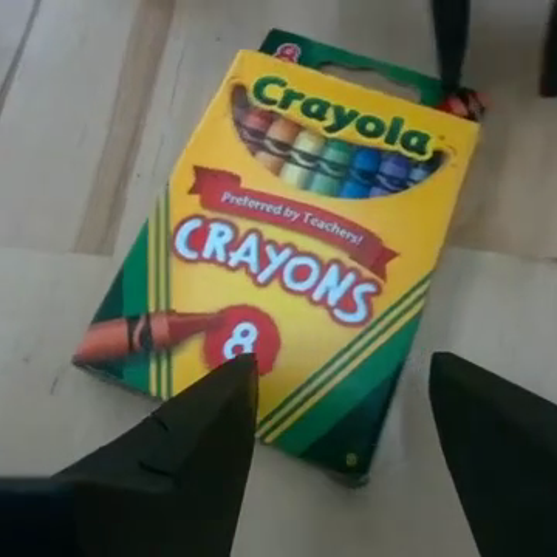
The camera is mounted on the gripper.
In a straight line, how far is the crayon box near (290, 246) from the fingertips? [cm]
Answer:
about 3 centimetres
